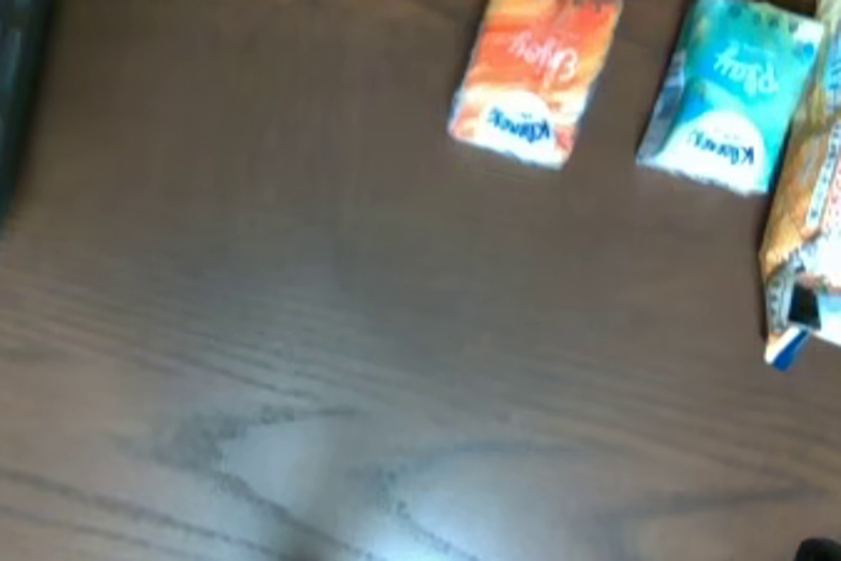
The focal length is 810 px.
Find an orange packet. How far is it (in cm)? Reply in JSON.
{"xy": [550, 23], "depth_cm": 32.9}
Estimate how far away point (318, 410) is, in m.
0.387
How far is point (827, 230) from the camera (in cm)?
32.9
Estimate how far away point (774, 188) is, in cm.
36.0
